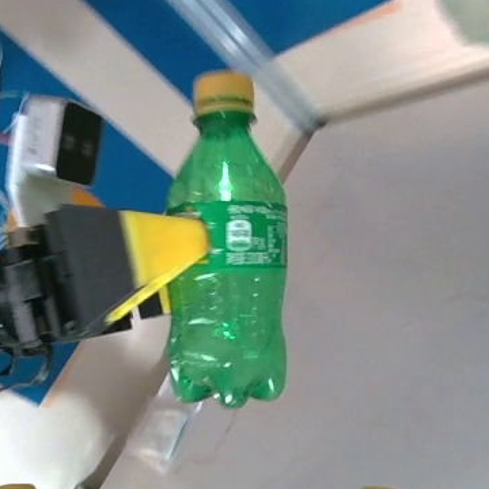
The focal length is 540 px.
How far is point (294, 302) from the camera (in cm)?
68.5
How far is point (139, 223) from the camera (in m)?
0.233
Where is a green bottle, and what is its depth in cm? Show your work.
Pixel: (227, 347)
Edges: (226, 71), (226, 405)
Span in the image = 405 − 71 = 334 px
Real span ≈ 16.1 cm
Depth = focal length × real span ÷ span in the image = 540 × 16.1 ÷ 334 = 26.0 cm
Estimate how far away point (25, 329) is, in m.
0.263
